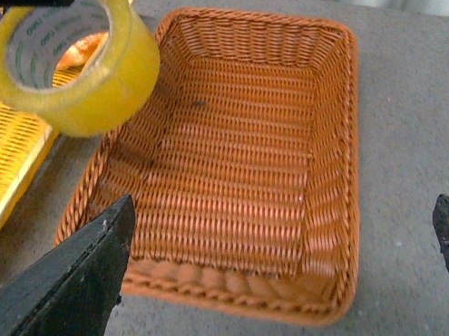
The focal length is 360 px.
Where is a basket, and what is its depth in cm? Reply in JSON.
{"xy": [236, 159], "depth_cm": 39.2}
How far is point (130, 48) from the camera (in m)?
0.240
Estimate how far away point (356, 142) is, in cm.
34.3
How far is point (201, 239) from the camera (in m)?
0.338
